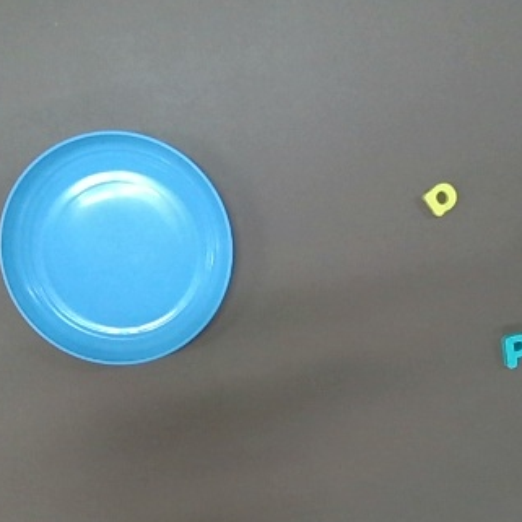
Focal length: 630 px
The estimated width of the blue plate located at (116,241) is 20 centimetres.
